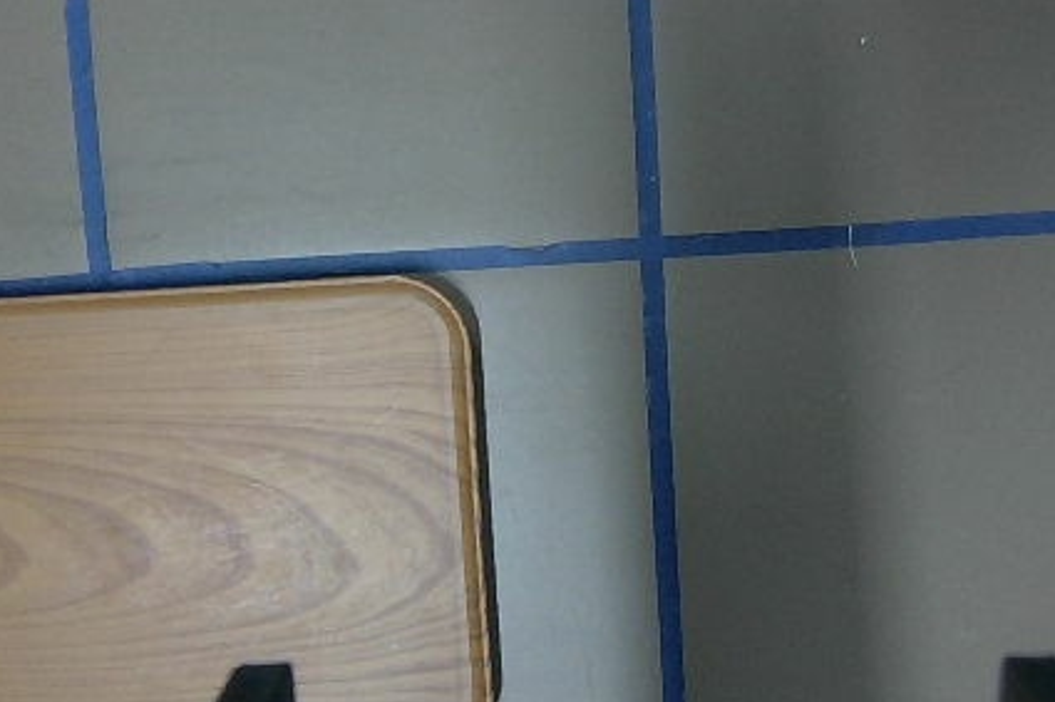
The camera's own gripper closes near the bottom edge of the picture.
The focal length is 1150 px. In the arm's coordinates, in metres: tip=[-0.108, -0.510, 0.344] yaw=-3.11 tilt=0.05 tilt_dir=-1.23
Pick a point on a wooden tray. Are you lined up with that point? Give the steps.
Wooden tray: pixel (65, 507)
Spot straight below the gripper: (591, 359)
Gap right in the picture ≈ -0.235 m
Gap up in the picture ≈ -0.066 m
Picture right, in the arm's axes = (cos(yaw), sin(yaw)) = (cos(-3.11), sin(-3.11)) = (-1.000, -0.032)
Picture up, in the arm's axes = (-sin(yaw), cos(yaw)) = (0.032, -1.000)
Move = gap right × picture right + gap up × picture up = -0.235 × (-1.000, -0.032) + (-0.066) × (0.032, -1.000) = (0.233, 0.074) m
Goal = tip + move = (-0.108, -0.510) + (0.233, 0.074) = (0.125, -0.436) m
Length of the move = √(0.233² + 0.074²) = 0.244 m
Lined up (within 0.02 m)? 0.244 ≥ 0.02, so no
